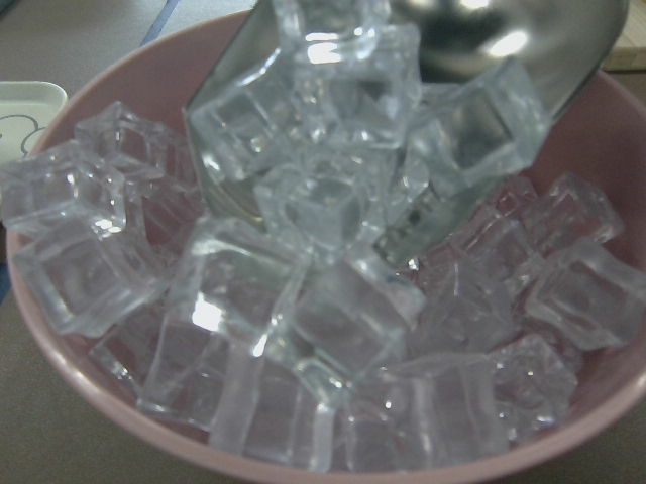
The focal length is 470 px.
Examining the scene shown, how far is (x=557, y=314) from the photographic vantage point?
134 millimetres

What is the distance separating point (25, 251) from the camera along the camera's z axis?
0.394 feet

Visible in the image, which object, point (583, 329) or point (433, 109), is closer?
point (433, 109)

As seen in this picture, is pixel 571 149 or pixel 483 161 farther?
pixel 571 149

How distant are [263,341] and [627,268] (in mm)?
108

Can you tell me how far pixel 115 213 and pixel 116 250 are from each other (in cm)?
1.2

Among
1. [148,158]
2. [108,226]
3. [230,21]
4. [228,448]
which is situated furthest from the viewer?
[230,21]

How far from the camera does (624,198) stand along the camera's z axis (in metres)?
0.16

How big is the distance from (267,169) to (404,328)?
46 millimetres

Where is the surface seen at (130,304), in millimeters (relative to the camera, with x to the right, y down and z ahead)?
(-49, 15, 120)

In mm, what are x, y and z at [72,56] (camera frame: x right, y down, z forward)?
(-202, -151, 376)

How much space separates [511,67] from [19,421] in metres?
0.21

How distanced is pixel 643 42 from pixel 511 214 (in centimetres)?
25.6

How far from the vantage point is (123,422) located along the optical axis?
92 mm

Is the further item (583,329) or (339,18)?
(583,329)

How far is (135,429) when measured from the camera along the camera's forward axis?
0.298 feet

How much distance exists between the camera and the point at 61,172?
12.8cm

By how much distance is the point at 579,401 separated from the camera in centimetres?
10.9

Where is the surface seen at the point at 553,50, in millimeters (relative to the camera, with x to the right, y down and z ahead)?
(68, -57, 138)

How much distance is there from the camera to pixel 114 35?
1.303 ft

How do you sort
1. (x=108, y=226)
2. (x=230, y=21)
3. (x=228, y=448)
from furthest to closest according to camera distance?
1. (x=230, y=21)
2. (x=108, y=226)
3. (x=228, y=448)

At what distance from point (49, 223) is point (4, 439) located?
115 mm

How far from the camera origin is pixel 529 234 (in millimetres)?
172
